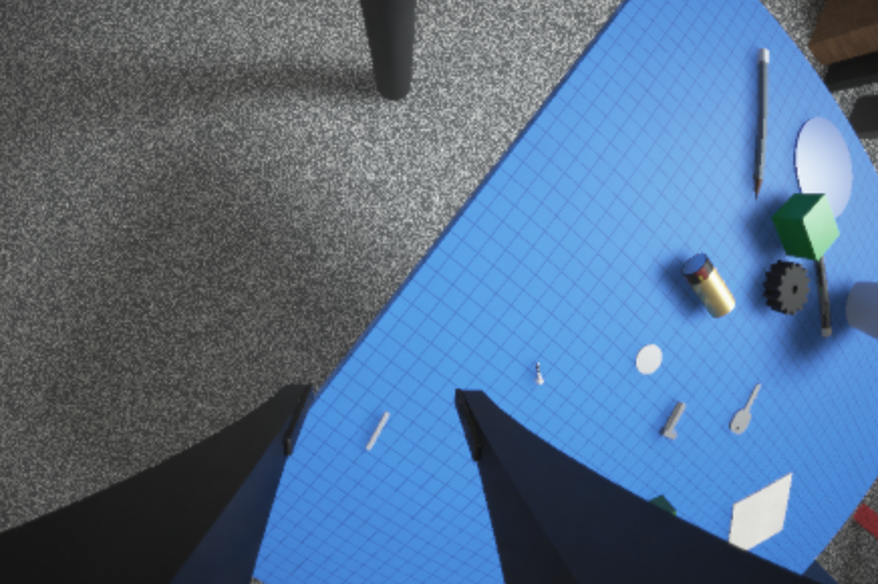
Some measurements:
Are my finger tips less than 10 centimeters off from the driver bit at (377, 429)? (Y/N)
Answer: N
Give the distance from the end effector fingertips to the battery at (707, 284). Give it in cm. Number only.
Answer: 30.3
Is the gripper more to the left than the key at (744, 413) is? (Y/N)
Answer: Y
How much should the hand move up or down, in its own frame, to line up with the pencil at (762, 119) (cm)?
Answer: up by 15.4
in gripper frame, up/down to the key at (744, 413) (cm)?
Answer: down by 11.7
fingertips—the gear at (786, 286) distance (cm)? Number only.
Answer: 38.9
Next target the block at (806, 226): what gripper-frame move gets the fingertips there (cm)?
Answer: right by 34.9; up by 6.3; forward by 15.0
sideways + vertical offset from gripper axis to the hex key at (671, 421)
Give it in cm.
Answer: right by 24.7; down by 11.4
